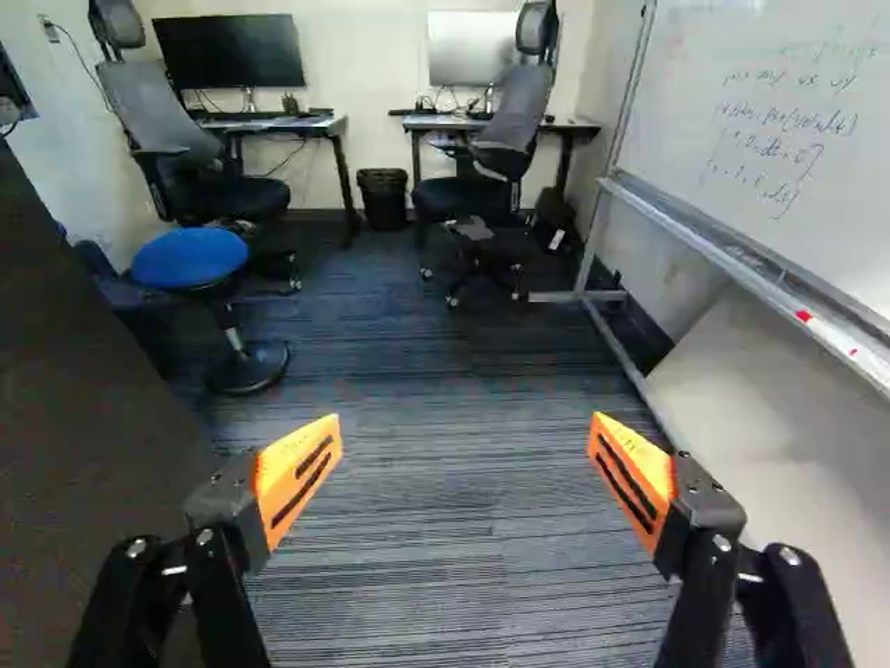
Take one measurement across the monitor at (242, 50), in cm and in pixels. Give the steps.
Actual size ≈ 83.6 cm
Edge pixels: (163, 52), (298, 50)
Size in the image = sqrt((298 - 163)^2 + (52 - 50)^2) = 135 px
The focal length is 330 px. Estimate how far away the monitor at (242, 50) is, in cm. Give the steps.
Distance = focal length * actual size / size in the image = 330 * 83.6 / 135 = 204.4 cm
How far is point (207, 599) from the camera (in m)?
0.088
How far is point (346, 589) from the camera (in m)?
0.845
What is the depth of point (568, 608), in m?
0.820
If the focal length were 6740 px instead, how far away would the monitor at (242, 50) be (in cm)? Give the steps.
Distance = focal length * actual size / size in the image = 6740 * 83.6 / 135 = 4173.8 cm
